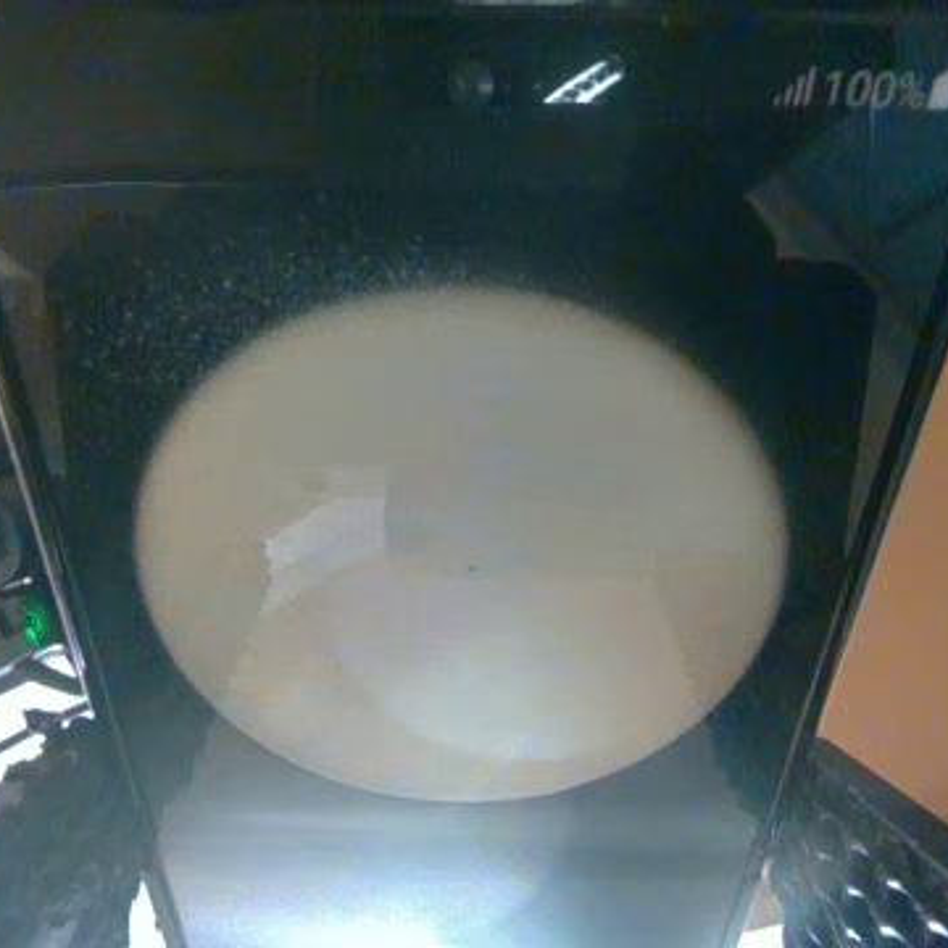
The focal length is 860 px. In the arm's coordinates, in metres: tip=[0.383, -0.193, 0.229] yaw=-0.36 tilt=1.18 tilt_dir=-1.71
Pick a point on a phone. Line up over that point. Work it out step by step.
Phone: at (464, 285)
Spot straight below the gripper: (461, 778)
Offset right in the picture ≈ 0.021 m
Offset up in the picture ≈ 0.035 m
Picture right, in the arm's axes = (cos(yaw), sin(yaw)) = (cos(-0.36), sin(-0.36)) = (0.936, -0.352)
Picture up, in the arm's axes = (-sin(yaw), cos(yaw)) = (0.352, 0.936)
Move = offset right × picture right + offset up × picture up = 0.021 × (0.936, -0.352) + 0.035 × (0.352, 0.936) = (0.032, 0.025) m
Goal = tip + move = (0.383, -0.193) + (0.032, 0.025) = (0.415, -0.168) m
Distance to move = √(0.032² + 0.025²) = 0.041 m
Already lined up (within 0.02 m)? 0.041 ≥ 0.02, so no
